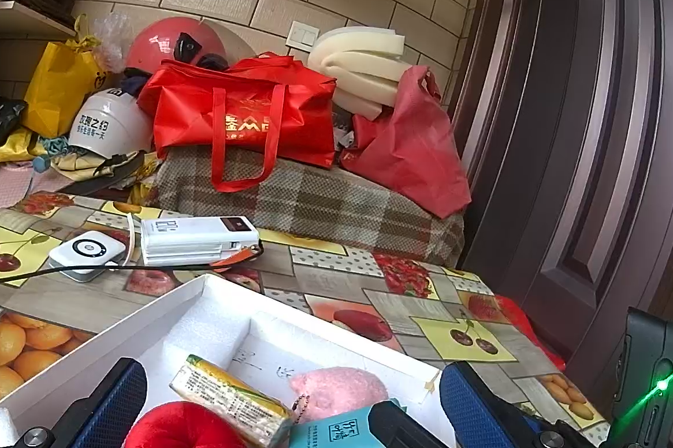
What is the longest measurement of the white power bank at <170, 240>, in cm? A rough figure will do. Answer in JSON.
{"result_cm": 15}
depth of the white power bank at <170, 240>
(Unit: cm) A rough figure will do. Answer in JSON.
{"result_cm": 40}
